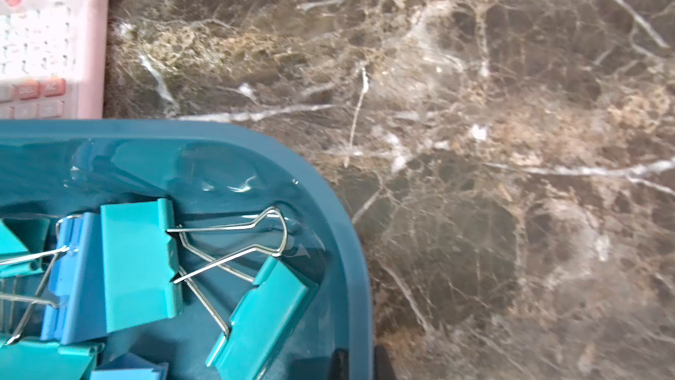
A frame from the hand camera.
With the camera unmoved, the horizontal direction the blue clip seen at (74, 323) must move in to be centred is right.
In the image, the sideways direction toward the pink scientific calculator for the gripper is left.
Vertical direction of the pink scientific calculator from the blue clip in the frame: up
